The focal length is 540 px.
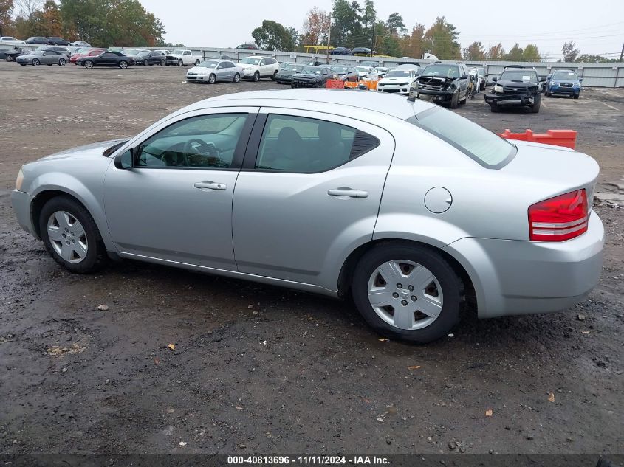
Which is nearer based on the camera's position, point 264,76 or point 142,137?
point 142,137

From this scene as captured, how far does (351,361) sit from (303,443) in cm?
84

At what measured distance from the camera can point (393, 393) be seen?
3.19 meters

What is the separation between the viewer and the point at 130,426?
2910 mm

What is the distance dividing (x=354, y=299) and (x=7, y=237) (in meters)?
4.25

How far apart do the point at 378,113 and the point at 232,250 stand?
4.86 ft

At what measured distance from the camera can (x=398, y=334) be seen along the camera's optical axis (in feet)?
12.2

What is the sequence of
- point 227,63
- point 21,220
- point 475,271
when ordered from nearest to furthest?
point 475,271 < point 21,220 < point 227,63

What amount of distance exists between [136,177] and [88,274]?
1145mm

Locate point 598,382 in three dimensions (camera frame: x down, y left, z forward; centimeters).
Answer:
(92, -176, 330)

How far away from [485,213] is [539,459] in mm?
1405

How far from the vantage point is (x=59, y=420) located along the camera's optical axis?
117 inches

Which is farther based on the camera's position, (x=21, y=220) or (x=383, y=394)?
(x=21, y=220)

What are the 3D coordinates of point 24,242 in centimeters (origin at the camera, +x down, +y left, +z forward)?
(10, 310, 579)

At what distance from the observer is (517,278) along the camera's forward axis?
3336 mm

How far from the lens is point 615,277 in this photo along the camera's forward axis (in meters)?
4.89

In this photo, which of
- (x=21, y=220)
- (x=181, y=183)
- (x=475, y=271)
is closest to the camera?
(x=475, y=271)

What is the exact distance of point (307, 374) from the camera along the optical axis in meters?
3.39

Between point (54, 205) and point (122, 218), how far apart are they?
2.60ft

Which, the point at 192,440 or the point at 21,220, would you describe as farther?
the point at 21,220

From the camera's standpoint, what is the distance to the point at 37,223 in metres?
4.97

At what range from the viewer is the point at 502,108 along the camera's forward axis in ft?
72.0

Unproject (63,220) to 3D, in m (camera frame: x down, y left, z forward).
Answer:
(-0.11, 2.22, 4.79)
